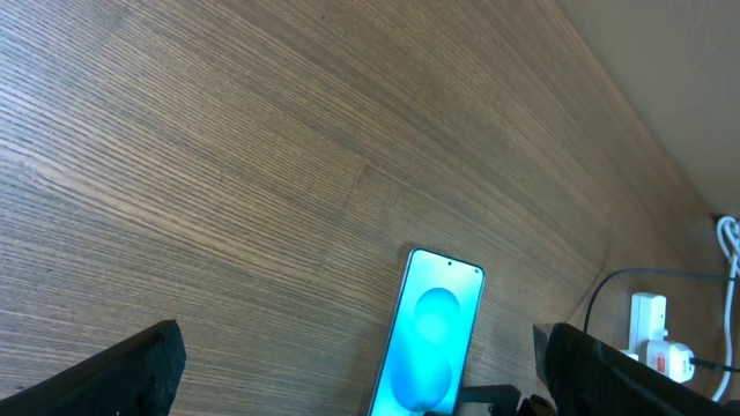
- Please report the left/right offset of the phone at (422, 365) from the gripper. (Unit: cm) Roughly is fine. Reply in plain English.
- The left/right displacement of the phone at (422, 365) relative to the tool tip is 4 centimetres right.
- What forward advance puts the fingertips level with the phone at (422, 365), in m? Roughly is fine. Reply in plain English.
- Depth-wise, along the approach, the phone at (422, 365) lies in front of the fingers by 0.14 metres.
